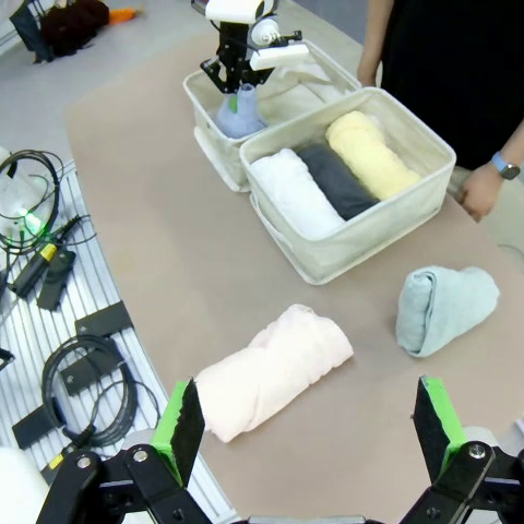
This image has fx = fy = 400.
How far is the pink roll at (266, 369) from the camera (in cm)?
53.7
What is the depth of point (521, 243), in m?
1.684
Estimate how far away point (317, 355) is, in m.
0.518
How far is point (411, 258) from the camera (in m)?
0.648
